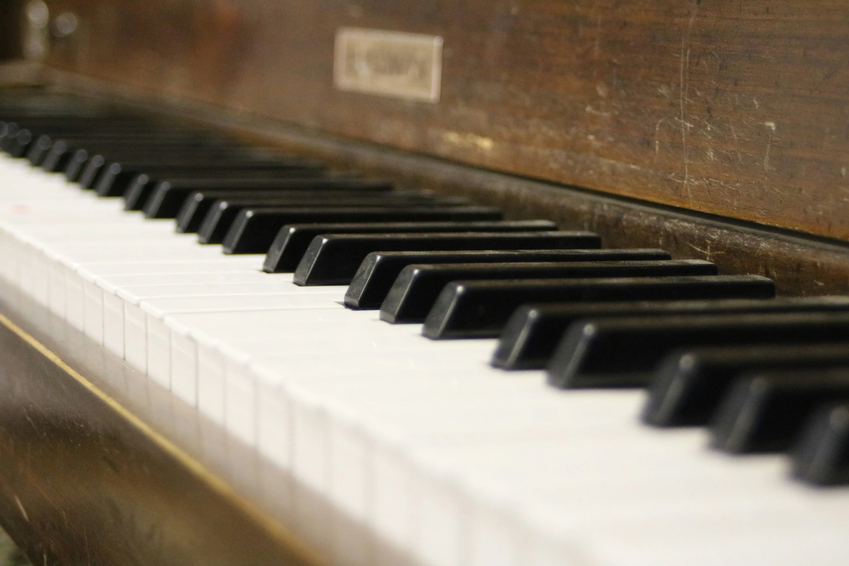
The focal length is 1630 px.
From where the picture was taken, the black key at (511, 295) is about 15.1 inches away.
